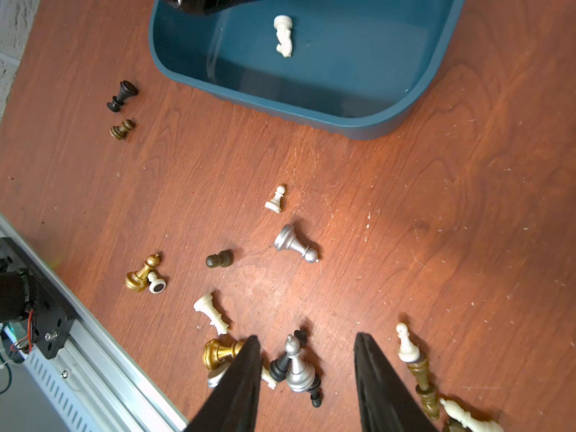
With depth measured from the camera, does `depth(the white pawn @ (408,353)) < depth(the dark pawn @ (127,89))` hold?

yes

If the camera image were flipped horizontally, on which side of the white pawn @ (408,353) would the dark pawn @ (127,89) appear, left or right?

right

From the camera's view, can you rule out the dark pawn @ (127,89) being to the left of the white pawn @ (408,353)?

no

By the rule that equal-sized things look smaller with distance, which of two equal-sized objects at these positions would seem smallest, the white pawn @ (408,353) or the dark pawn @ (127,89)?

the dark pawn

